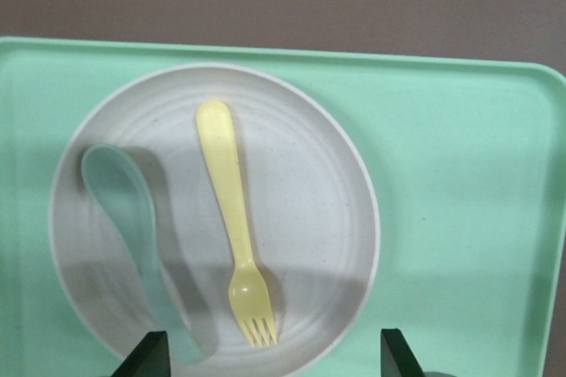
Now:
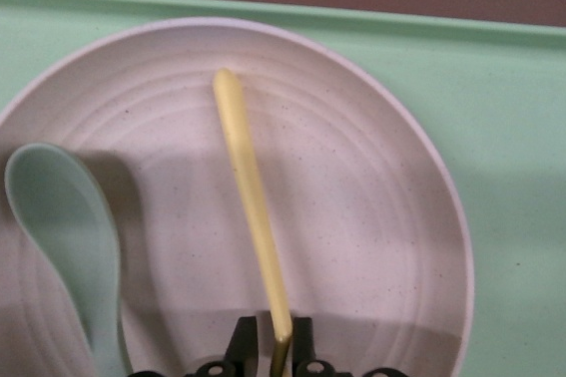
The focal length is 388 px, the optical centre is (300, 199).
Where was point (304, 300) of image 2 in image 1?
[277, 244]
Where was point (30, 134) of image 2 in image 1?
[95, 138]
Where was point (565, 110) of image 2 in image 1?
[452, 112]
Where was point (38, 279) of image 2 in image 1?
[102, 233]
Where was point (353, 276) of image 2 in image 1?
[309, 228]
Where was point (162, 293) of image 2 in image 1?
[182, 241]
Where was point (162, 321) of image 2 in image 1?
[183, 260]
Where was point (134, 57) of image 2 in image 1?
[159, 86]
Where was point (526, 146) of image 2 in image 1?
[425, 137]
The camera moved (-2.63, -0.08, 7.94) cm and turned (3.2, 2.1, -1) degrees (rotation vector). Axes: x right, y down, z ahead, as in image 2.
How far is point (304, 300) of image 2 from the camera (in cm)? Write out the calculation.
In image 1: (277, 244)
Lens distortion: small
With the camera's turn undone = (277, 244) rotated by (-3.2, -2.1, 1) degrees = (261, 266)
Parallax in x = 261 - 304 = -43 px
Pixels from centre = 261 - 300 = -39 px
Depth = (focal length * move right - pixels from centre * move ahead) / parallax = (388 * (-2.63) - (-39) * 7.94) / (-43) = (-1020.44 - (-309.66)) / (-43) = -710.78 / (-43) = 16.5 cm
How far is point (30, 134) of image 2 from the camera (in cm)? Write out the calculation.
In image 1: (95, 138)
Lens distortion: small
With the camera's turn undone = (95, 138) rotated by (-3.2, -2.1, 1) degrees = (79, 155)
Parallax in x = 79 - 30 = 49 px
Pixels from centre = 79 - 300 = -221 px
Depth = (focal length * move right - pixels from centre * move ahead) / parallax = (388 * (-2.63) - (-221) * 7.94) / 49 = (-1020.44 - (-1754.74)) / 49 = 734.3 / 49 = 15.0 cm
